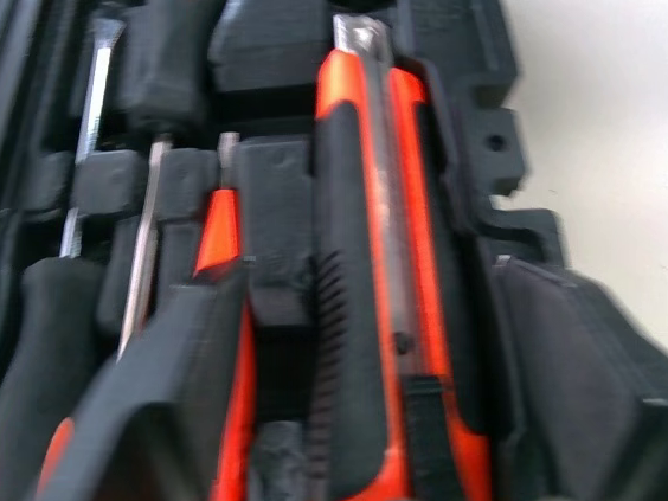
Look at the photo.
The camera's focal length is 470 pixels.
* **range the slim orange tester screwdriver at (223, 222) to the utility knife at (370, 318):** 1.7 inches.
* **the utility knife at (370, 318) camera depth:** 3.8 inches.
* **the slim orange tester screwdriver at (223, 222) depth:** 4.5 inches.
